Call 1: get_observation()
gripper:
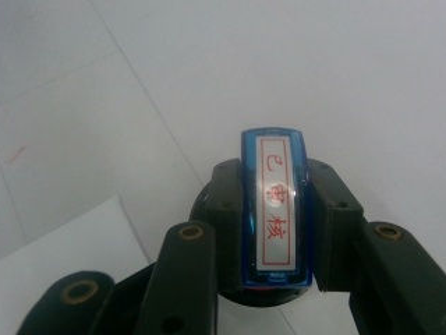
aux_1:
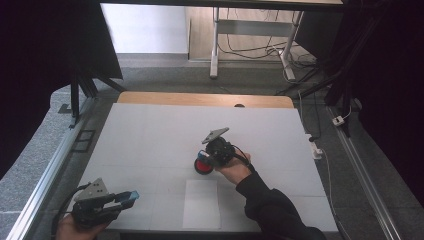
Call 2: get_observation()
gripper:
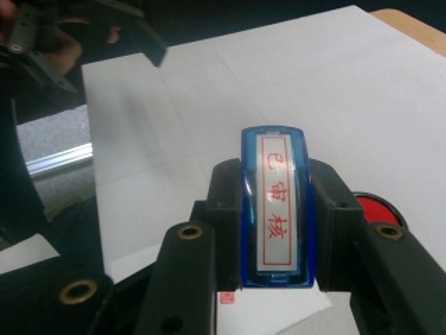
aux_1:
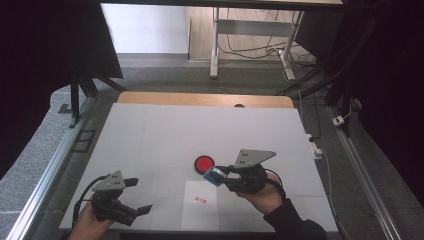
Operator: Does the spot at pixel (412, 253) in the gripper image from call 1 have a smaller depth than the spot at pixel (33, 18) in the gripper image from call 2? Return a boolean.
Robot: true
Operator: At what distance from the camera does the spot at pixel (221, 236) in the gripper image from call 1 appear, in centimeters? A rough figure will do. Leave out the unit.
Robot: 8
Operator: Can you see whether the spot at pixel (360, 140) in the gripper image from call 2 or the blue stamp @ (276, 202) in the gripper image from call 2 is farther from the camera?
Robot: spot at pixel (360, 140) in the gripper image from call 2
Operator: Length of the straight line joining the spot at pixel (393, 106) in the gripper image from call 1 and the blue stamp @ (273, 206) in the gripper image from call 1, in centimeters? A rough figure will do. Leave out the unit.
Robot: 14
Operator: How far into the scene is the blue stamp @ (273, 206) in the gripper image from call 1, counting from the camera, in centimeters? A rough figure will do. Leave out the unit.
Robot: 8
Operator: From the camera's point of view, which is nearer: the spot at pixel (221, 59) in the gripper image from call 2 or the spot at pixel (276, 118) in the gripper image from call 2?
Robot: spot at pixel (276, 118) in the gripper image from call 2
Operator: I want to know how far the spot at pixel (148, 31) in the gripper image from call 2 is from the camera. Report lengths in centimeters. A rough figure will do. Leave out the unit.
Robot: 27
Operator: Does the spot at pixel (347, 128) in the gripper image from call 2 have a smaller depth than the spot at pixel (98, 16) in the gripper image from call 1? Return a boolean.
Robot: false
